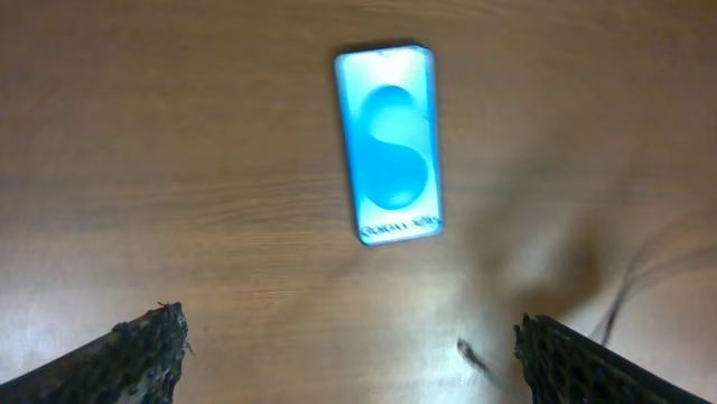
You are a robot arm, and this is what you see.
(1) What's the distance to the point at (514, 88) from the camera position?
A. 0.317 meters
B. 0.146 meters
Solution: A
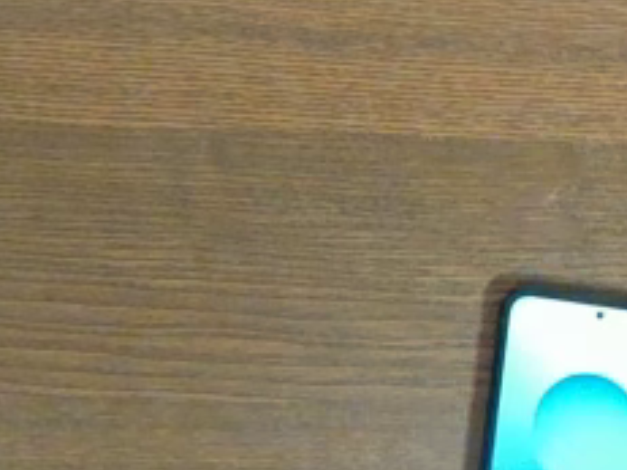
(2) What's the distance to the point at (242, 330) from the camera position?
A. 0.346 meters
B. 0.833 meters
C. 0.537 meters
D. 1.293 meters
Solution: A
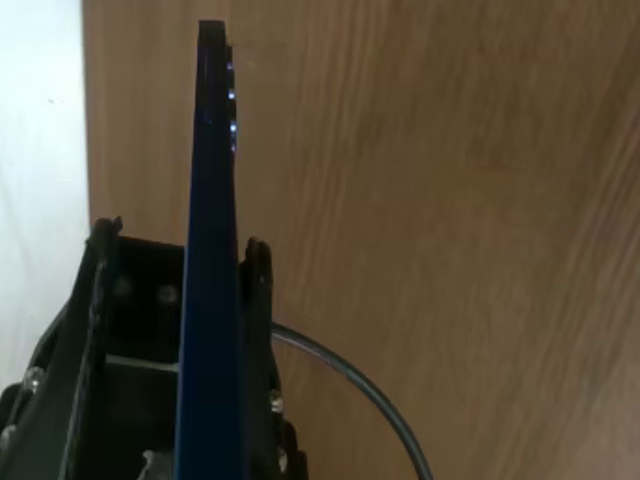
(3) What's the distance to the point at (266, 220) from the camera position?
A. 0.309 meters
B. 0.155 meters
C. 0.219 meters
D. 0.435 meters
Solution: D
